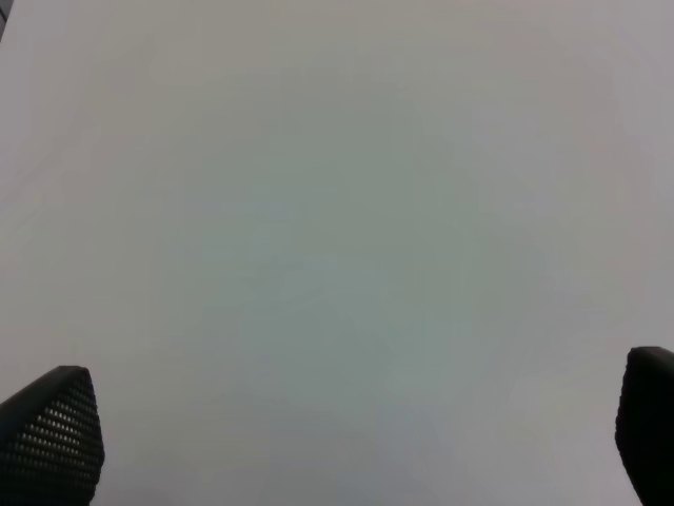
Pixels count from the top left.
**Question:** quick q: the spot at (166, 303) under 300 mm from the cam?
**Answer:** Nope

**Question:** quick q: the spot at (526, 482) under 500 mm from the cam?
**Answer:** Yep

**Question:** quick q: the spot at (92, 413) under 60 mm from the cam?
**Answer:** Nope

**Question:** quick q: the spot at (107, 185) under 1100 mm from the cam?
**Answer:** Yep

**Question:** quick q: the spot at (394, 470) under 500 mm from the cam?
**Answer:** Yep

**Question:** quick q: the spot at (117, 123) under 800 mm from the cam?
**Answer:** Yep

